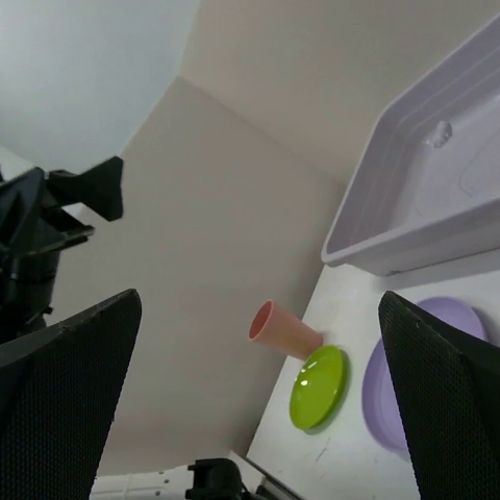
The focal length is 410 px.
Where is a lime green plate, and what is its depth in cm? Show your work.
Pixel: (320, 380)
Edges: (298, 428), (338, 347)
Span in pixels = √((338 − 298)² + (428 − 347)²) = 90 px
Real span ≈ 14.8 cm
Distance = focal length × real span / span in pixels = 410 × 14.8 / 90 = 67.4 cm
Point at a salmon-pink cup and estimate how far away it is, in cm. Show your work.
Pixel: (276, 328)
Edges: (255, 316), (311, 353)
Span in pixels = √((311 − 255)² + (353 − 316)²) = 67 px
Real span ≈ 13.1 cm
Distance = focal length × real span / span in pixels = 410 × 13.1 / 67 = 80.2 cm
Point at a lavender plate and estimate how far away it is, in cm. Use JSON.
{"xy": [380, 410], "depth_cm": 53.1}
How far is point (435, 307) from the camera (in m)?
0.533
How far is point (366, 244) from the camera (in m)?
0.582
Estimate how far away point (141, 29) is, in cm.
100.6
